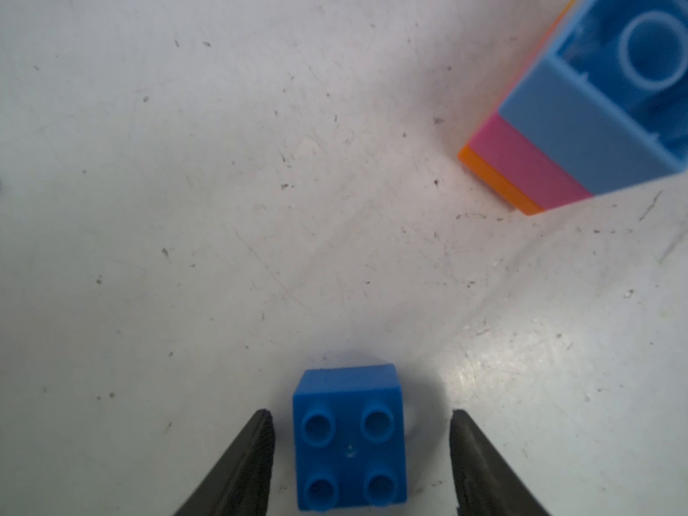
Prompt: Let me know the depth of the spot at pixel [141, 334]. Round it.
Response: Its depth is about 0.10 metres.

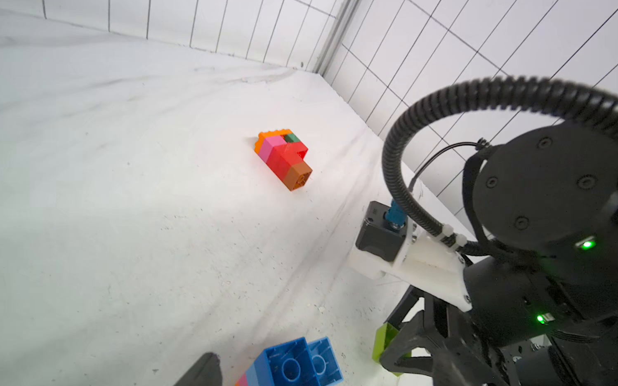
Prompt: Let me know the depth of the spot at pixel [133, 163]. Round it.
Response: Its depth is about 0.31 metres.

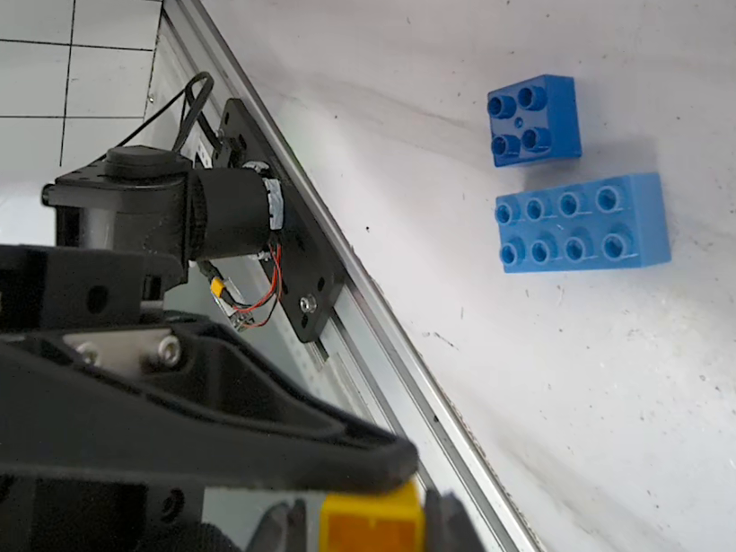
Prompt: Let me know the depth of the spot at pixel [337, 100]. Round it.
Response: Its depth is about 0.38 metres.

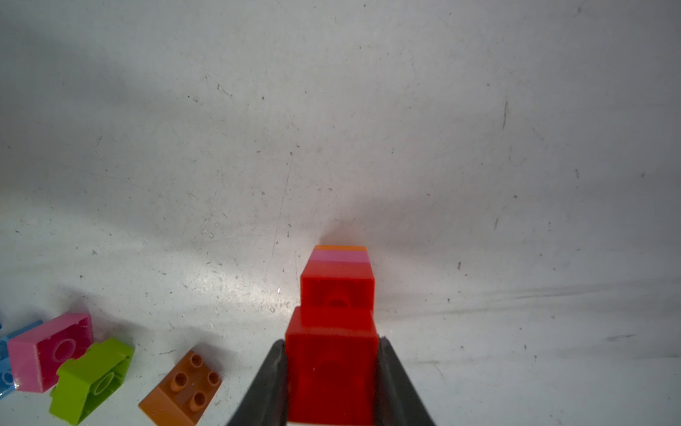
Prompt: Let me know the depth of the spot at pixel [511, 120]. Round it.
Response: Its depth is about 0.14 metres.

